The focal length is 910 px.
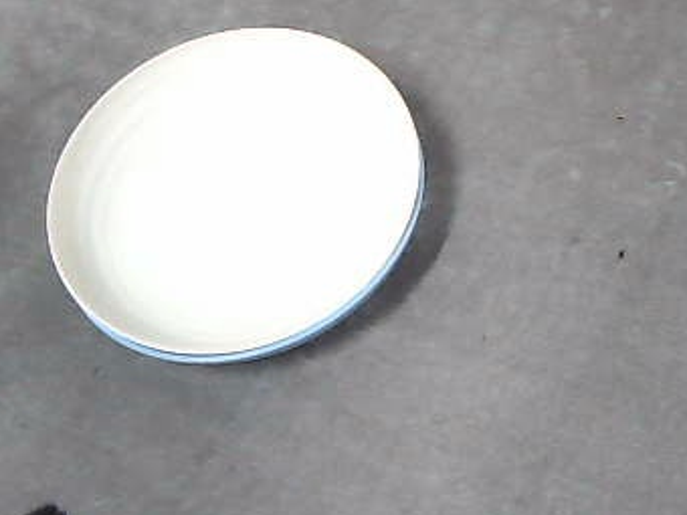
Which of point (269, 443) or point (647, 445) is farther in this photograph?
point (269, 443)

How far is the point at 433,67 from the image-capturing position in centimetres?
54.3

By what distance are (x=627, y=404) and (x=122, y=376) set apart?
0.254 m

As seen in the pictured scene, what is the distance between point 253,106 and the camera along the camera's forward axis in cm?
53.9

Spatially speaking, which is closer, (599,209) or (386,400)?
(386,400)

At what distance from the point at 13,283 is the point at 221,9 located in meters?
0.225

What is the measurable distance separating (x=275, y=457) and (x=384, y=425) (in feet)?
0.178

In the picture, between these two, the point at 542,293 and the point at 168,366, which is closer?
the point at 542,293

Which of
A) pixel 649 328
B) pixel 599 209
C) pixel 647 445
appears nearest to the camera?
pixel 647 445

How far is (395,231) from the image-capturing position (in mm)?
466

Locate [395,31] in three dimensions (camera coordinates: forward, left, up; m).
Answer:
(0.568, -0.032, 0.139)

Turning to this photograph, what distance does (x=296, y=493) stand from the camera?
0.417 m

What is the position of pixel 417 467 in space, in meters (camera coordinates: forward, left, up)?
(0.408, -0.033, -0.096)

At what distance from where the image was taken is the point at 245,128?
53.5cm

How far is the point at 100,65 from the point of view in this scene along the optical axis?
2.017 ft

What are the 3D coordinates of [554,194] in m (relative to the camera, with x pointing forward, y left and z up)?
(0.472, -0.110, 0.033)

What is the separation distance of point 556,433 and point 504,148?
0.169 metres

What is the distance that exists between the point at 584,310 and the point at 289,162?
0.605ft

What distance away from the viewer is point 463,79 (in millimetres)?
532

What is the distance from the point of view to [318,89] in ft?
1.712

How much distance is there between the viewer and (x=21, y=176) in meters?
0.576

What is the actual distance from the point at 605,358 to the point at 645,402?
0.028 m

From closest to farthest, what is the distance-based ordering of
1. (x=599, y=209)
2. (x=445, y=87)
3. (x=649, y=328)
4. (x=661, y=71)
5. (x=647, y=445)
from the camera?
(x=647, y=445) < (x=649, y=328) < (x=599, y=209) < (x=661, y=71) < (x=445, y=87)
